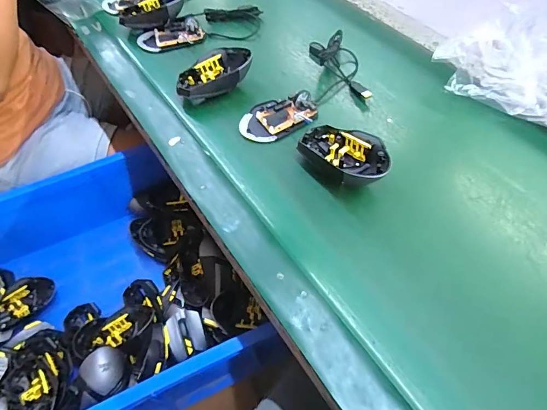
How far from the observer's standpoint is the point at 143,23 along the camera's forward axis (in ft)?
2.134

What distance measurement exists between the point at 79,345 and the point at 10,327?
0.193m

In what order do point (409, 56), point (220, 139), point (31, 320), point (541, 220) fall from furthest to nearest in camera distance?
point (31, 320), point (409, 56), point (220, 139), point (541, 220)

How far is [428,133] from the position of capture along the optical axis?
514 mm

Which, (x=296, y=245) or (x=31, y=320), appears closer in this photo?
(x=296, y=245)

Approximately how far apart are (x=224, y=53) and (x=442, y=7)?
40.9 cm

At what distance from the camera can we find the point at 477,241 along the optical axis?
16.19 inches

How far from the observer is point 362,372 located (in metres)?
0.343

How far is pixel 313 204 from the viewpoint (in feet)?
1.494

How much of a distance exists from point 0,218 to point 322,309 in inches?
26.37

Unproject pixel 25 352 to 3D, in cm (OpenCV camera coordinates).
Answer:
(-41.0, 24.4, 61.8)

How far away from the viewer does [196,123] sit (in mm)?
539

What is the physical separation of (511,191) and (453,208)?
0.075 m

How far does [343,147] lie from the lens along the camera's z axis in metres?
0.460

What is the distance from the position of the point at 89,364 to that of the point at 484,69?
0.733 meters

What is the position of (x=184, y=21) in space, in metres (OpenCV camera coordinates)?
(-0.151, -0.312, 0.636)

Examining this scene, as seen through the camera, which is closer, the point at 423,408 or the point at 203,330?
the point at 423,408

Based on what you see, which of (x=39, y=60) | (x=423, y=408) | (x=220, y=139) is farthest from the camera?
(x=39, y=60)

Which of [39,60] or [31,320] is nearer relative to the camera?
[31,320]

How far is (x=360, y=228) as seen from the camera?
43.5 centimetres

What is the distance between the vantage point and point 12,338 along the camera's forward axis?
676mm

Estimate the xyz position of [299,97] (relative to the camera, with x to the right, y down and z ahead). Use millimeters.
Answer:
(36, -148, 513)

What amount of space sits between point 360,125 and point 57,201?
0.607 m
